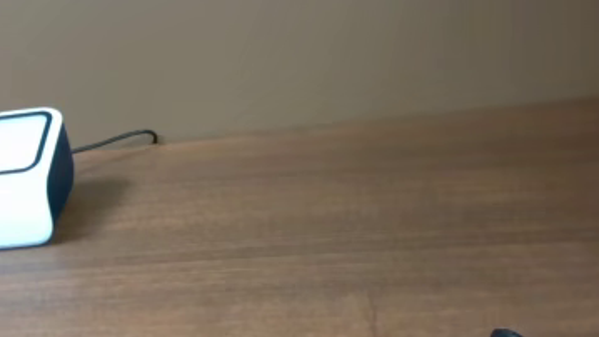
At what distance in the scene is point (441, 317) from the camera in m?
0.355

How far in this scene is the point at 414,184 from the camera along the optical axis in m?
0.502

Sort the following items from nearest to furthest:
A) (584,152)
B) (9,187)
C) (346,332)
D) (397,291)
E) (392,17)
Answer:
(346,332) → (397,291) → (9,187) → (584,152) → (392,17)

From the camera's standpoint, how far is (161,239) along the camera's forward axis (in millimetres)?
448

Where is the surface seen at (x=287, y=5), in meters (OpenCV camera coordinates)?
(-0.013, -0.170, 0.564)

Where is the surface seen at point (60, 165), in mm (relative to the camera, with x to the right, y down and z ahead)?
(-219, -2, 473)

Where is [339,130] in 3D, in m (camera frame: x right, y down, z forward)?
(0.042, -0.042, 0.614)

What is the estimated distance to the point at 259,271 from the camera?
40.5 cm

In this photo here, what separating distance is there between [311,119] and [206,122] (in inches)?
4.75

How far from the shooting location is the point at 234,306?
371 mm

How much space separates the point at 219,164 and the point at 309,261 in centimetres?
19.1

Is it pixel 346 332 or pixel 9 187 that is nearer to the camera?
pixel 346 332

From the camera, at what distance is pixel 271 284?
39.1 cm

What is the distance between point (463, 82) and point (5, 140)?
479mm

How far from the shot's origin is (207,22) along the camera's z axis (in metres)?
0.563

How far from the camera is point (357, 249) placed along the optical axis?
1.387 feet

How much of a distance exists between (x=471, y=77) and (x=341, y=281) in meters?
0.332

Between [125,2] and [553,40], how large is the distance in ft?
1.486

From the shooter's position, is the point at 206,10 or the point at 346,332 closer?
the point at 346,332

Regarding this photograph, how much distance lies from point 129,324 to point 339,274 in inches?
5.97

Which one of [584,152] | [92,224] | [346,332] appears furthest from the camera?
[584,152]

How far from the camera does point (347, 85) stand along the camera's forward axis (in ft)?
2.009

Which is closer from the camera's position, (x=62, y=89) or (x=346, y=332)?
(x=346, y=332)
